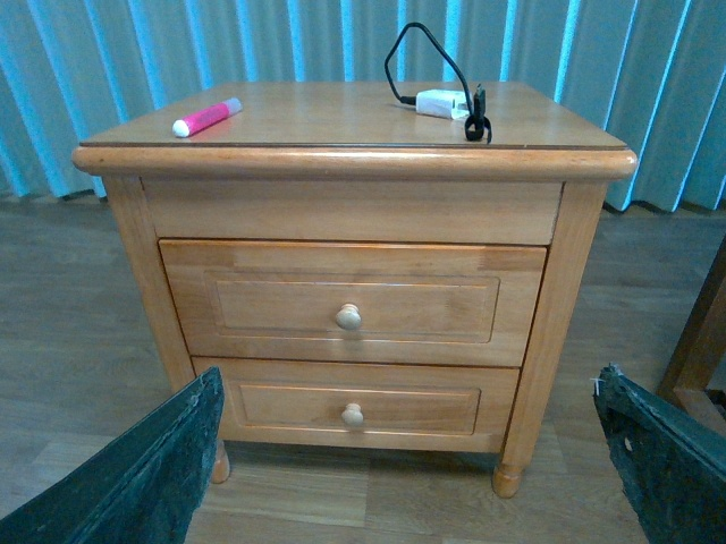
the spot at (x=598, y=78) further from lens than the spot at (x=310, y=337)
yes
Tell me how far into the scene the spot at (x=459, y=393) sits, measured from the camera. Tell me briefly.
I'd say 515 millimetres.
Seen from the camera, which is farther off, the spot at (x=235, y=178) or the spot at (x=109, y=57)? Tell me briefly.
The spot at (x=109, y=57) is deeper.
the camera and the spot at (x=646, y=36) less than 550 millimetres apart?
no
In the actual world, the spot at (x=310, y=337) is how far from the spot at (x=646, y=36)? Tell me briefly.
Around 1271 millimetres, point to point.
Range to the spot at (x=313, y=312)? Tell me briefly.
Somewhere near 463 millimetres.
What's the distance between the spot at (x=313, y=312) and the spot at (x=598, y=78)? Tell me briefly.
1176 millimetres or so.
